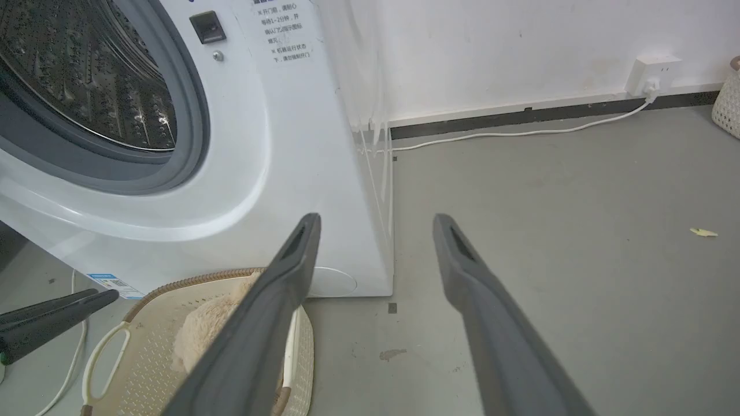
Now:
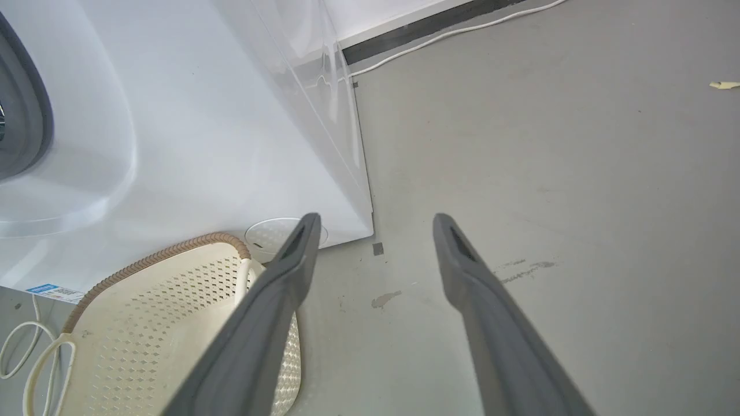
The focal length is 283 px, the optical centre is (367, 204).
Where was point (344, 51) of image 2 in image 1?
[392, 129]
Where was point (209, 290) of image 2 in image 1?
hidden
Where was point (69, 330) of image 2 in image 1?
[129, 320]
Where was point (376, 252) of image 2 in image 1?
[390, 310]
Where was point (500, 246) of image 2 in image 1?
hidden
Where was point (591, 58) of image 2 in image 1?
[595, 184]
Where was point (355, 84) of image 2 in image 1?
[394, 158]
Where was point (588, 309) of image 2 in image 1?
hidden
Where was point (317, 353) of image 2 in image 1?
[325, 388]
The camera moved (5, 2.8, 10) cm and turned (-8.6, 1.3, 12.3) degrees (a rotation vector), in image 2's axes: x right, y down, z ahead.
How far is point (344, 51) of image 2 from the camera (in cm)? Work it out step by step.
Match in image 1: (392, 129)
Lens distortion: small
With the camera's turn undone = (392, 129) rotated by (8.6, -1.3, -12.3) degrees = (365, 79)
Disparity in y = 79 − 51 = 28 px
Pixels from centre = 79 − 204 = -125 px
Depth = (focal length × move down − pixels from centre × move ahead) ÷ disparity = (283 × 2.8 − (-125) × 10) ÷ 28 = (792.4 − (-1250)) ÷ 28 = 2042.4 ÷ 28 = 72.9 cm
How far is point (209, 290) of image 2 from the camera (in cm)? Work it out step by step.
Match in image 1: hidden, so can't triangulate
Estimated depth ≈ 44.8 cm
